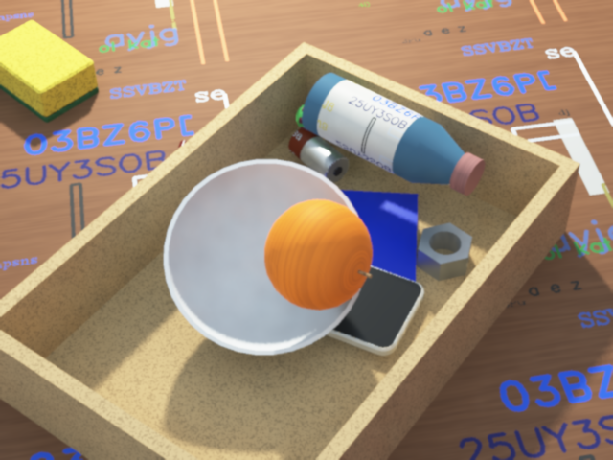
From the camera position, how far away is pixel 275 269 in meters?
0.762

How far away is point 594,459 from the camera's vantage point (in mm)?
773

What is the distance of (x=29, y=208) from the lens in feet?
3.102

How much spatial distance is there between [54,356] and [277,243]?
0.658ft

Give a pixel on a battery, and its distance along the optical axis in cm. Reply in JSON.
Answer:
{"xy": [318, 154], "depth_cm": 94.6}

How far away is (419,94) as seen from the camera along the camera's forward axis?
92.3cm

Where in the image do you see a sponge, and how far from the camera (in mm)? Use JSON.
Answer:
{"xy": [44, 72], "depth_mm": 1011}

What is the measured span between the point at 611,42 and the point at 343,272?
18.69 inches

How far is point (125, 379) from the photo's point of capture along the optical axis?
82.1cm

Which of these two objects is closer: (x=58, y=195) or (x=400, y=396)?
(x=400, y=396)

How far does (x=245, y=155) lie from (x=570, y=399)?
13.05 inches

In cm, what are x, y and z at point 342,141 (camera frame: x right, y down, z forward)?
(2.8, -6.9, 89.4)

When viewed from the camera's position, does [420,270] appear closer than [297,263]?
No

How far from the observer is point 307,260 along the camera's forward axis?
74.7 cm

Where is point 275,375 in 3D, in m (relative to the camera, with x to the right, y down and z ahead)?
(-0.022, 0.104, 0.822)

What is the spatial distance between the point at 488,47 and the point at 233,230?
365mm

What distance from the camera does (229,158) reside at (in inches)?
36.64

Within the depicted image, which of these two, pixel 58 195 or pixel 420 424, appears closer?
pixel 420 424

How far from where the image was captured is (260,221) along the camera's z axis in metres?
0.862
